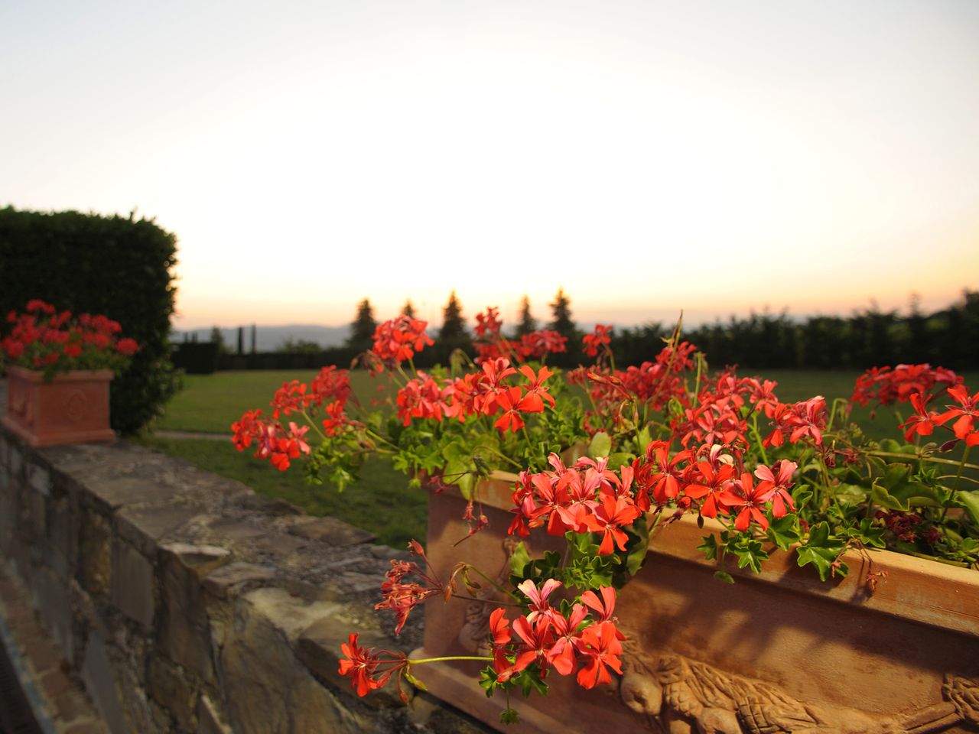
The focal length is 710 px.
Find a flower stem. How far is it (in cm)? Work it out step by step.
Pixel: (447, 659)
Edge pixels: (408, 660), (492, 657)
Apparent span = √((492 − 408)² + (660 − 657)²) = 84 px
Real span ≈ 6.0 cm
Depth = focal length × real span / apparent span = 710 × 6.0 / 84 = 50.7 cm
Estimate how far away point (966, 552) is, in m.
0.456
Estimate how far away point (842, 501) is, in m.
0.506
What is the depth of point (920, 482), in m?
0.482
